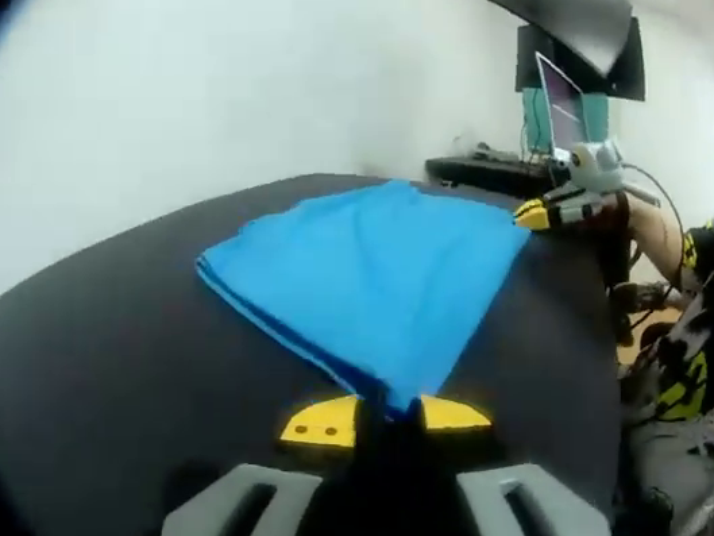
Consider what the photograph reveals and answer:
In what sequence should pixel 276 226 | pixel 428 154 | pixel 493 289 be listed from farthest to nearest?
pixel 428 154, pixel 276 226, pixel 493 289

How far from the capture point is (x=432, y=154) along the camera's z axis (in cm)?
129.4

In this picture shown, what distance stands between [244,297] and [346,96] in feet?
2.672

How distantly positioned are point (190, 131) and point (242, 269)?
1.538 feet

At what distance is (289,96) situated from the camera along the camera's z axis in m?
0.640

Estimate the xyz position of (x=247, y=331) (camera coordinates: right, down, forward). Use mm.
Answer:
(-71, 40, 171)

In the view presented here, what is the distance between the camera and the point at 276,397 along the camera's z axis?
12.5 centimetres

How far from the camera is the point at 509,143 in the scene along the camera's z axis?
1976 millimetres

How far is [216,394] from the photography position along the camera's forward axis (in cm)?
12.3

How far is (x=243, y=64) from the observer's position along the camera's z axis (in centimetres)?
50.3

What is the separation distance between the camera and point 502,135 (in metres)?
1.835

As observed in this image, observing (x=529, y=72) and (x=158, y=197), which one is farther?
(x=529, y=72)

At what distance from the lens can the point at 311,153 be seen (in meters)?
0.769

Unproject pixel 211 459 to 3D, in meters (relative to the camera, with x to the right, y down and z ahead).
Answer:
(-0.064, 0.080, 0.089)

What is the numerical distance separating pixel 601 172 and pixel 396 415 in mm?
386

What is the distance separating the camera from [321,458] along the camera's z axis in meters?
0.066

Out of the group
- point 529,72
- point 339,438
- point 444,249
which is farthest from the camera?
point 529,72

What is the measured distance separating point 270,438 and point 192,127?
61.3 centimetres

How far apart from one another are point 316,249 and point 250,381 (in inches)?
5.49

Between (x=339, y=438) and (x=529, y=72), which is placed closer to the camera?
(x=339, y=438)

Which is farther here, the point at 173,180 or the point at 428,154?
the point at 428,154

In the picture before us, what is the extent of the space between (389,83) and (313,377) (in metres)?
1.071

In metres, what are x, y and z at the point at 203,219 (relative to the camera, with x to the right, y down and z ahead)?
(-0.255, -0.079, 0.419)
